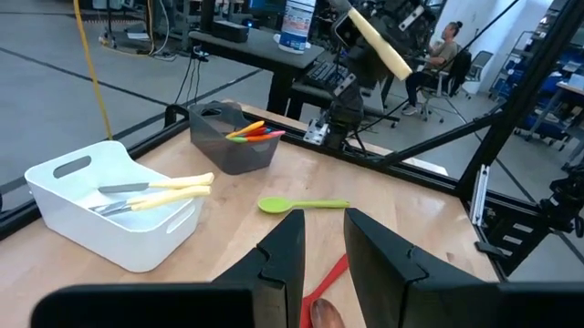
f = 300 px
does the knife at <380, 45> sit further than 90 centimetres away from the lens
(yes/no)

No.

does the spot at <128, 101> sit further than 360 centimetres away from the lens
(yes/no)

No.

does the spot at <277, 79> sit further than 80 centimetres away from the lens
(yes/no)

Yes.

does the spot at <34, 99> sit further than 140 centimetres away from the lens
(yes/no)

Yes.

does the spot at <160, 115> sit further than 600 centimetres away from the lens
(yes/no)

No.

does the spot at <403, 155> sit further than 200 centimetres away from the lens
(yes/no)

No.

